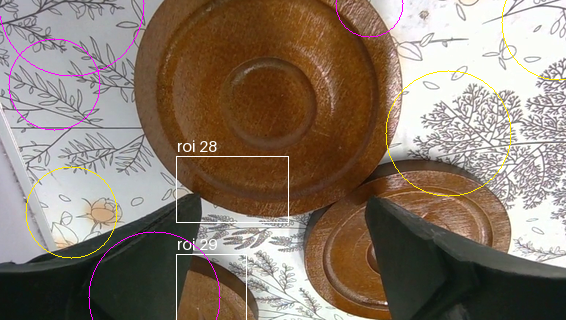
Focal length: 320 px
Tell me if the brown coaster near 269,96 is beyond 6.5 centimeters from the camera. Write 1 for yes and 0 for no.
1
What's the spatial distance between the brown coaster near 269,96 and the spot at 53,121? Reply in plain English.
Looks like 10.5 centimeters.
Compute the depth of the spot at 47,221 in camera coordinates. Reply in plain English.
It's about 18.0 centimeters away.
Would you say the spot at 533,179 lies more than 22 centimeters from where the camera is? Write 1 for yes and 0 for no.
0
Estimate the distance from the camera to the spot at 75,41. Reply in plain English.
It's roughly 13.2 centimeters from the lens.
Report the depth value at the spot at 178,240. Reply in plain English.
The spot at 178,240 sits about 12.0 centimeters away.
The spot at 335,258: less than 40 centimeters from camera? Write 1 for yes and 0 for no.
1
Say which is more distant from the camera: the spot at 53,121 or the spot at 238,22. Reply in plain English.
The spot at 53,121 is deeper.
